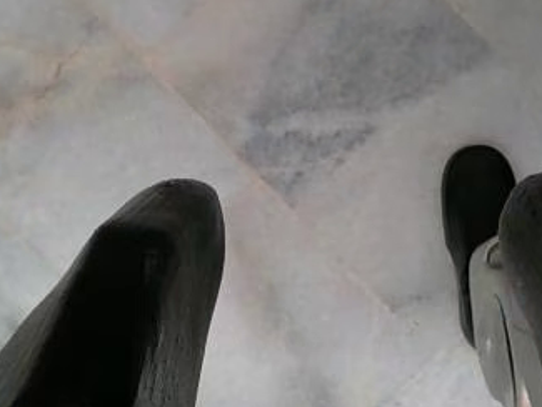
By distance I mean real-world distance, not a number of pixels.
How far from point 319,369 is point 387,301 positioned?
99 mm

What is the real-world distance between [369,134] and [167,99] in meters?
0.210

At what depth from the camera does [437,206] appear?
65.0cm

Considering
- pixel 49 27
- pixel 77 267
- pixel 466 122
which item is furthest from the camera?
pixel 49 27

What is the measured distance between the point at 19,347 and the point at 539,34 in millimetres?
635

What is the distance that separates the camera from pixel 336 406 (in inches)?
27.36

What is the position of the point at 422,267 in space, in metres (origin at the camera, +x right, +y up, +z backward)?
(0.148, -0.063, -0.660)

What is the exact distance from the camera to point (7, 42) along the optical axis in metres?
0.736

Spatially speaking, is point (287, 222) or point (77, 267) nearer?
point (77, 267)

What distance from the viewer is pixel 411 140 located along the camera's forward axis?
2.130 ft

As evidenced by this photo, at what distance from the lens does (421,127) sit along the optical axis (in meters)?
0.646

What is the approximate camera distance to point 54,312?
0.068 meters

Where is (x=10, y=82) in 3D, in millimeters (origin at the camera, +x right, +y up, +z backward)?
(-278, 130, -739)

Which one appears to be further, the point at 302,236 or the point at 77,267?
the point at 302,236

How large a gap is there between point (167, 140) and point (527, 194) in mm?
626

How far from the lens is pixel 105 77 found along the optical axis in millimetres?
713

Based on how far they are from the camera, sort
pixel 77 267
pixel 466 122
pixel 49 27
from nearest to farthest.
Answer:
1. pixel 77 267
2. pixel 466 122
3. pixel 49 27

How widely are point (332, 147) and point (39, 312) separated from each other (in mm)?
606

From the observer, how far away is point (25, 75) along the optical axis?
73.5 cm

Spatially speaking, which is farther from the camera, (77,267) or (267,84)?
(267,84)

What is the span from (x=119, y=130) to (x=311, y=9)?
0.772 feet

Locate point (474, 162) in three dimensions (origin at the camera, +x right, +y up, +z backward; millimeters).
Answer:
(191, 38, -625)

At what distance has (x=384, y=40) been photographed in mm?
645
